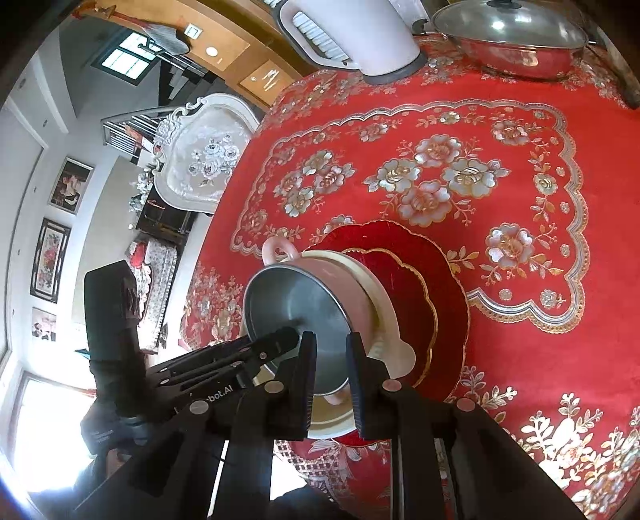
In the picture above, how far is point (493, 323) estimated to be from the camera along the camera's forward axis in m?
0.172

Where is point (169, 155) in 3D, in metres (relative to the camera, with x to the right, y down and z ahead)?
(-0.594, -0.450, 0.708)

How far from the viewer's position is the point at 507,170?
0.609 ft

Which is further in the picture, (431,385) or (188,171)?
(188,171)

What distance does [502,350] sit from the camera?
0.523ft

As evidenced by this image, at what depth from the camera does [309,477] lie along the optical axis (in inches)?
9.02

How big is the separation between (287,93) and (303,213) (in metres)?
0.516

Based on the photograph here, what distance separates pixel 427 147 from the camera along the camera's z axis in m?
0.254

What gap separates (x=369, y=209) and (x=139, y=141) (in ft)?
10.838

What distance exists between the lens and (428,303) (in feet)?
0.609

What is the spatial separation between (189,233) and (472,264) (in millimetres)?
3573

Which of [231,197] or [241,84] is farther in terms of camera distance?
[241,84]

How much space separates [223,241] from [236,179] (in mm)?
185

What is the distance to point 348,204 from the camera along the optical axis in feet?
1.012

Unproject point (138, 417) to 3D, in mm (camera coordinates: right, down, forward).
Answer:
(-92, 69, 78)

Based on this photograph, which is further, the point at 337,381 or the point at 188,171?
the point at 188,171

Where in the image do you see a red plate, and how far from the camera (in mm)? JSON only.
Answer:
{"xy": [444, 288], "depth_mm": 172}

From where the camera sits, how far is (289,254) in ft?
0.615
